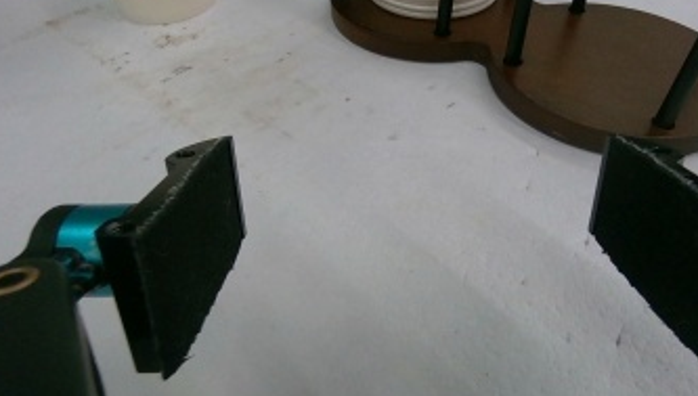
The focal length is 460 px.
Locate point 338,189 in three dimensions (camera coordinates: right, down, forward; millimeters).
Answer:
(-3, -3, 163)

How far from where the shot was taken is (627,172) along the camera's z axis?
0.091 m

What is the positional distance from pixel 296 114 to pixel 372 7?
8.0cm

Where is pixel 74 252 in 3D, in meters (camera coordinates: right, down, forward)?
(-0.044, 0.009, 0.076)

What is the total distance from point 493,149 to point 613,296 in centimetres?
6.8

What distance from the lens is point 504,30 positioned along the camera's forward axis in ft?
0.685

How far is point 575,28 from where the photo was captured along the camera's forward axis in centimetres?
20.7

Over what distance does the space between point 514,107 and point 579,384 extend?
4.36 inches

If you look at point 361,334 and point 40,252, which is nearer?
point 40,252

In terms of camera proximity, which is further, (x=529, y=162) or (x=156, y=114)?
(x=156, y=114)

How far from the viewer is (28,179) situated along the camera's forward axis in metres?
0.176

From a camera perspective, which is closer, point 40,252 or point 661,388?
point 40,252

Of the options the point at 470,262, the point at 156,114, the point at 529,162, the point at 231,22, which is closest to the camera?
the point at 470,262

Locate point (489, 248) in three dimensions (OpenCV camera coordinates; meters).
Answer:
(0.045, 0.016, 0.142)

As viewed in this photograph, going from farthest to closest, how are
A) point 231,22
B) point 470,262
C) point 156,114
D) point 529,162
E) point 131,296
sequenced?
point 231,22
point 156,114
point 529,162
point 470,262
point 131,296

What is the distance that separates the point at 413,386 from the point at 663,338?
70mm

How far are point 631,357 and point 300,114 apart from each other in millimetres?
145

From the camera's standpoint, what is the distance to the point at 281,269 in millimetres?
142

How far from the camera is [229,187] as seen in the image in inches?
4.05

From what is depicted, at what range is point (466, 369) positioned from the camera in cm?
11.8

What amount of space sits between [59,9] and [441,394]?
0.291 metres

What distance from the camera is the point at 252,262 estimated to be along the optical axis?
0.474 ft

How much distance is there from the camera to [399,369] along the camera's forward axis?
4.69 inches
